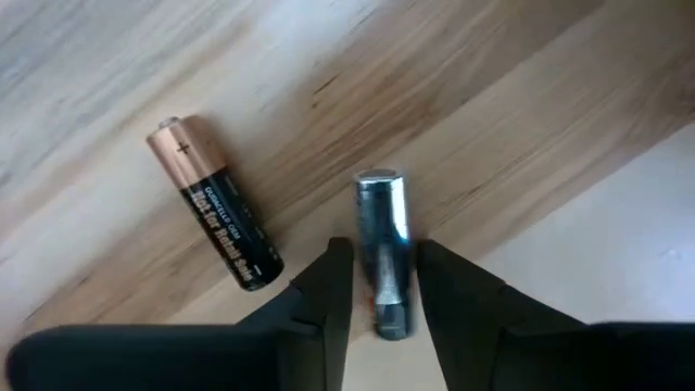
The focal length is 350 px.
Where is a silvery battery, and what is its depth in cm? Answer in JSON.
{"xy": [384, 235], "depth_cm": 9.4}
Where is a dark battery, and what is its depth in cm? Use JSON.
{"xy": [181, 144], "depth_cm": 8.5}
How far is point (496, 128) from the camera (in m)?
0.09
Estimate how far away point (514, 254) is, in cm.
10.0
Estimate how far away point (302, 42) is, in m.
0.08
